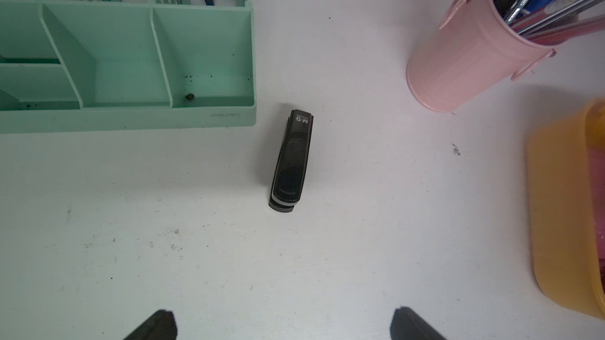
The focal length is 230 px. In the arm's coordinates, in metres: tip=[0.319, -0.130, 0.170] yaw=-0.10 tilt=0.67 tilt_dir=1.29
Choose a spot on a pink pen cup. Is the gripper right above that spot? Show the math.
Pink pen cup: pixel (474, 50)
Spot straight below the gripper: (266, 266)
Gap right in the picture ≈ 0.205 m
Gap up in the picture ≈ 0.203 m
Picture right, in the arm's axes = (cos(yaw), sin(yaw)) = (cos(-0.10), sin(-0.10)) = (0.995, -0.100)
Picture up, in the arm's axes = (-sin(yaw), cos(yaw)) = (0.100, 0.995)
Move = gap right * picture right + gap up * picture up = 0.205 * (0.995, -0.100) + 0.203 * (0.100, 0.995) = (0.224, 0.181) m
Target = tip + move = (0.319, -0.130) + (0.224, 0.181) = (0.543, 0.051) m
Length of the move = sqrt(0.224^2 + 0.181^2) = 0.288 m
Lined up (within 0.02 m)? 0.288 >= 0.02, so no
